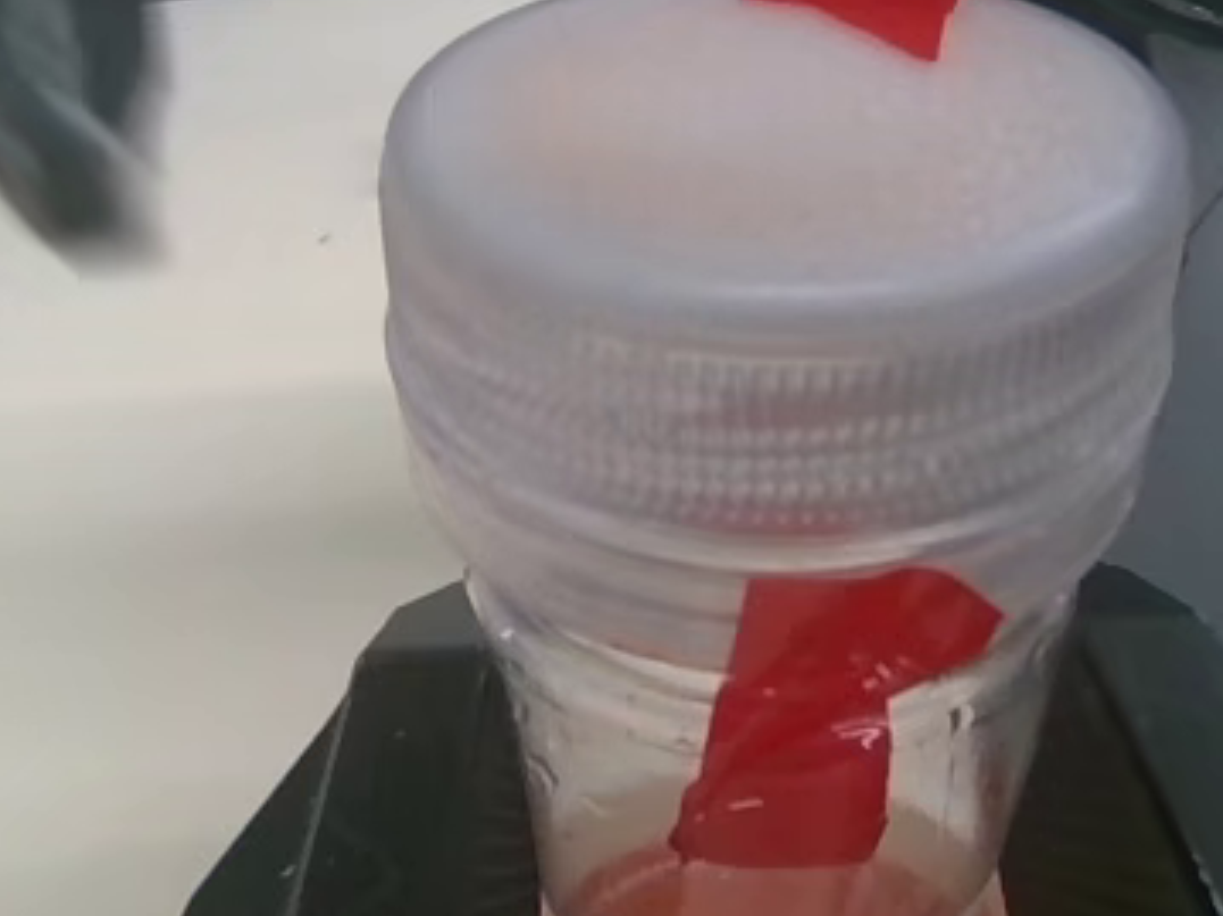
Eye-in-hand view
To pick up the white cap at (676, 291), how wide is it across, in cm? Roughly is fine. approximately 4 cm
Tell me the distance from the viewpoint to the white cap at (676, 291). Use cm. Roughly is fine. approximately 5 cm
